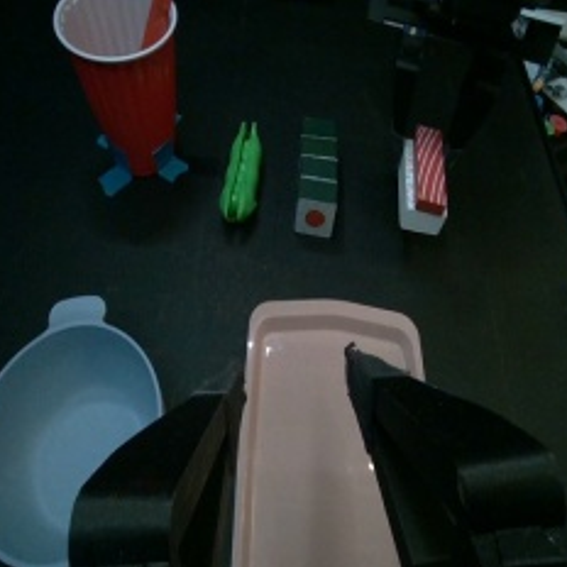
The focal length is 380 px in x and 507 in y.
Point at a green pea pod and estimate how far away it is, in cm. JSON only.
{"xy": [245, 172], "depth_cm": 37.9}
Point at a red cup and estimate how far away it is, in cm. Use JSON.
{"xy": [120, 84], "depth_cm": 32.6}
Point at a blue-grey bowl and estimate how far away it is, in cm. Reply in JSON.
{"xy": [59, 441], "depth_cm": 28.3}
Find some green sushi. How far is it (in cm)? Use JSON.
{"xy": [318, 177], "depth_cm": 36.3}
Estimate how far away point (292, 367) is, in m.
0.33
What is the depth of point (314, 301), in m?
0.35
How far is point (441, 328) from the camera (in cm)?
35.9
